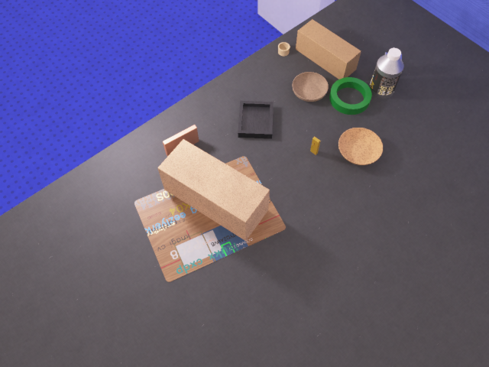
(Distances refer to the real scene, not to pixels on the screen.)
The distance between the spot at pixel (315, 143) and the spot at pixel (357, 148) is 11.6 cm.
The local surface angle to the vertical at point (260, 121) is 90 degrees.
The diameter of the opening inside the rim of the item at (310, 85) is 9.3 cm.
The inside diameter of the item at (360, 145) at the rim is 10.6 cm.
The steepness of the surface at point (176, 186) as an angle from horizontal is 90 degrees.
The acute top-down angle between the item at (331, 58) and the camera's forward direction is 44 degrees.
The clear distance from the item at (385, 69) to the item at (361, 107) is 0.8 cm.
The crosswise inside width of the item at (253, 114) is 7.0 cm.
